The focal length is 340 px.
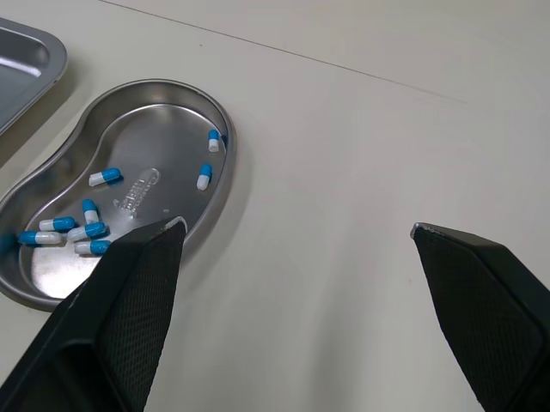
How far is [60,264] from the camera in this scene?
19.8 cm

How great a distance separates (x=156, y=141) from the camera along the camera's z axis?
254mm

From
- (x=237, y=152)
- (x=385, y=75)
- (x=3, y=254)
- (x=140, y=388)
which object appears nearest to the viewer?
(x=140, y=388)

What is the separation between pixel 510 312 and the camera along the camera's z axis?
0.06 meters

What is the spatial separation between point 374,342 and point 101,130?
9.21 inches

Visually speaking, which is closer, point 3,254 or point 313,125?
point 3,254

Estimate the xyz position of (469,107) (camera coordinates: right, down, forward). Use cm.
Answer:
(17.6, -9.1, 30.2)

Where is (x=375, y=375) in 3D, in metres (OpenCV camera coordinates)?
(0.055, 0.092, 0.183)

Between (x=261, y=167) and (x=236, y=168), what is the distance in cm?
1.8

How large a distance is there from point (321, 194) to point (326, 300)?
7.6 centimetres

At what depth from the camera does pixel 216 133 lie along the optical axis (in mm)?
249

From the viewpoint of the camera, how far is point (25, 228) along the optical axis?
203mm

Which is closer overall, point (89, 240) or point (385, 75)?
point (89, 240)

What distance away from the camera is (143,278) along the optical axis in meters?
0.07

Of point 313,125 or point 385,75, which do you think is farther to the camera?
point 385,75

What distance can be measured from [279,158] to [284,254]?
7.8 cm

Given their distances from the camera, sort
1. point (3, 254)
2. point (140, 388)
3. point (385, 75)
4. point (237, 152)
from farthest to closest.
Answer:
1. point (385, 75)
2. point (237, 152)
3. point (3, 254)
4. point (140, 388)

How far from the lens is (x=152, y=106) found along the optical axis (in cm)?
26.3

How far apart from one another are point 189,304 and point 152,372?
0.12 meters

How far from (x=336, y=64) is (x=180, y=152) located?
0.571ft

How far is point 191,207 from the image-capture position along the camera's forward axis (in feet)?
0.74

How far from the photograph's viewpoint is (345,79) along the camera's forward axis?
309 millimetres

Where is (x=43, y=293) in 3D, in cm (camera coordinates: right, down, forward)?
(-13.2, 4.8, 18.8)
